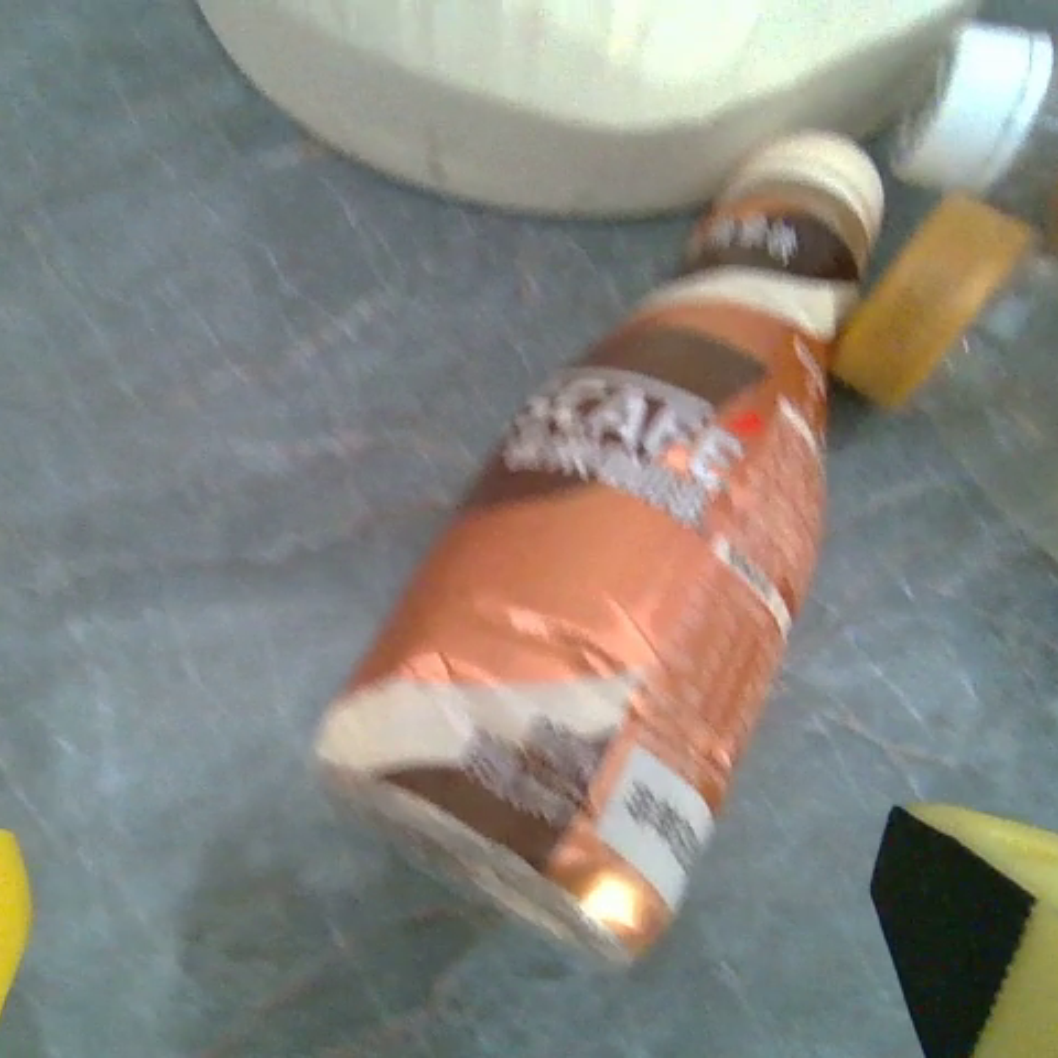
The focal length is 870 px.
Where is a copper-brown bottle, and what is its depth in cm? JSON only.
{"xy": [589, 662], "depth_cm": 11.6}
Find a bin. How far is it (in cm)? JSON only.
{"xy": [580, 98], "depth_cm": 17.5}
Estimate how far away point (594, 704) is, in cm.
11.4
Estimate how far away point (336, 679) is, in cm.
17.5
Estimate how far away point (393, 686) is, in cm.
11.8
